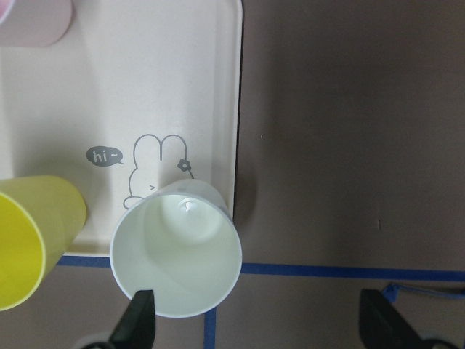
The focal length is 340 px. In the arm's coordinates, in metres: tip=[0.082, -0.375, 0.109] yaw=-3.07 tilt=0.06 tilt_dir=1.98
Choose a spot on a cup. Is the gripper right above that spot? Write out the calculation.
Cup: pixel (42, 209)
Going straight down, the gripper lands at: (247, 220)
Gap right in the picture ≈ -0.127 m
Gap up in the picture ≈ 0.032 m
Picture right, in the arm's axes = (cos(yaw), sin(yaw)) = (cos(-3.07), sin(-3.07)) = (-0.997, -0.072)
Picture up, in the arm's axes = (-sin(yaw), cos(yaw)) = (0.072, -0.997)
Move = gap right × picture right + gap up × picture up = -0.127 × (-0.997, -0.072) + 0.032 × (0.072, -0.997) = (0.129, -0.023) m
Target = tip + move = (0.082, -0.375) + (0.129, -0.023) = (0.211, -0.398) m
Length of the move = √(0.129² + (-0.023)²) = 0.131 m
Lined up (within 0.02 m)? 0.131 ≥ 0.02, so no
